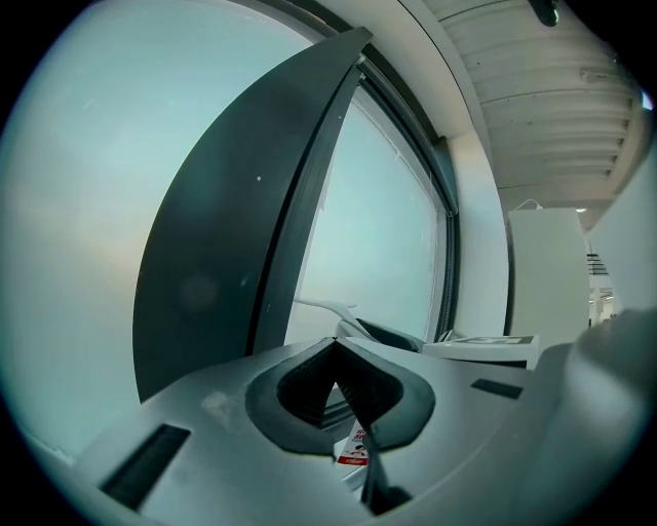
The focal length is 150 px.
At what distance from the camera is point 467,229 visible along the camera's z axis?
0.695 metres

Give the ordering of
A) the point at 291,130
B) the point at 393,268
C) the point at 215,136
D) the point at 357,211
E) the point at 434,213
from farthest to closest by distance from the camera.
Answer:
the point at 434,213, the point at 393,268, the point at 357,211, the point at 291,130, the point at 215,136

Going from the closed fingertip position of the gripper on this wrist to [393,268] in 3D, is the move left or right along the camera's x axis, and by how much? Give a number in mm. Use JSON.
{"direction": "right", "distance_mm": 172}

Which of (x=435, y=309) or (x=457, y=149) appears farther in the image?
(x=457, y=149)

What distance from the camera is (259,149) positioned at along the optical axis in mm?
96

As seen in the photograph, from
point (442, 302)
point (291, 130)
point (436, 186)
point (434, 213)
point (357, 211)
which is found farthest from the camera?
point (434, 213)

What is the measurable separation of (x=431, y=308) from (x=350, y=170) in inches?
28.40

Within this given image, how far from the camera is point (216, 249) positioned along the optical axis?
0.082m

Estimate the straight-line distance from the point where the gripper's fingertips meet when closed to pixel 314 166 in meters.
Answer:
0.172

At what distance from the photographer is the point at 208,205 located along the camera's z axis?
0.078 meters

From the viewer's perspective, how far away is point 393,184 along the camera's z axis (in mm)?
454

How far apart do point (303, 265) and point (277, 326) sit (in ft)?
0.428

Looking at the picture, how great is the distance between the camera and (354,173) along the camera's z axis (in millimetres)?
334

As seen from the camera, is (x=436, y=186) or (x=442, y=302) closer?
(x=436, y=186)

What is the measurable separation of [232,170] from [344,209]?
0.812ft

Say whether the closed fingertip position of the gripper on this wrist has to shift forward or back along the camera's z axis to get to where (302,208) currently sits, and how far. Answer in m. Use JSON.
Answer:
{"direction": "forward", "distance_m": 0.042}

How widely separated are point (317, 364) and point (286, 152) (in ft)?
0.513

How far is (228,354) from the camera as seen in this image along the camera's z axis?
0.103 metres

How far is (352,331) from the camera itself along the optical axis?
15.9 cm

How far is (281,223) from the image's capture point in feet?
0.441

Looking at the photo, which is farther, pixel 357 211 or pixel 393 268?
pixel 393 268

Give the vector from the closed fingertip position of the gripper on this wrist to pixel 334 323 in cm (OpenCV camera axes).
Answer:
(-0.3, 6.5, 17.7)

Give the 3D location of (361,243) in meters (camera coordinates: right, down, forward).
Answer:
(0.068, -0.040, 0.344)

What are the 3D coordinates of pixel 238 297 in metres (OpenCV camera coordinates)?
(-0.068, 0.026, 0.102)

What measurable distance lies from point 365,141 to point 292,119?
36.2cm

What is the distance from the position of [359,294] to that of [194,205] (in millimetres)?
320

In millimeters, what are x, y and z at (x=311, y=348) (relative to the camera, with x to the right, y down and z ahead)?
(-12, 53, 86)
